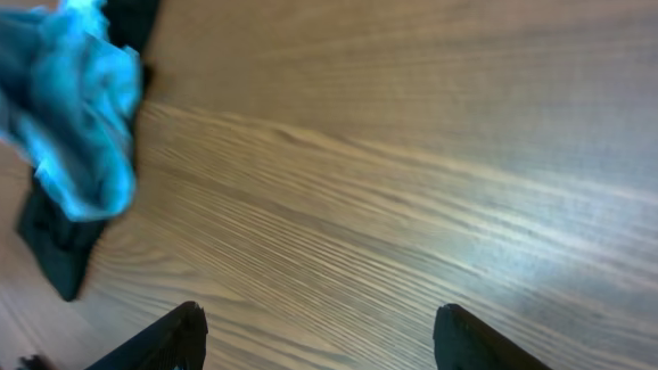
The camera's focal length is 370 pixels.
Q: How far does the camera sit from point (508, 123)?
A: 10.0 inches
Q: From where the camera stands, is point (156, 336) or point (166, 170) closer?
A: point (156, 336)
Q: Give me the range from the camera to point (47, 80).
A: 16.6 inches
Q: Is point (534, 75) more distant from the camera than 6 inches? (yes/no)
A: yes
Q: Say which is more distant from the camera: point (16, 251) or point (287, 148).
A: point (16, 251)
Q: What's the spatial distance between point (16, 251) and point (534, 75)?
A: 29.1 inches
Q: Point (166, 170) is how far from point (287, 148)?
A: 6.7 inches
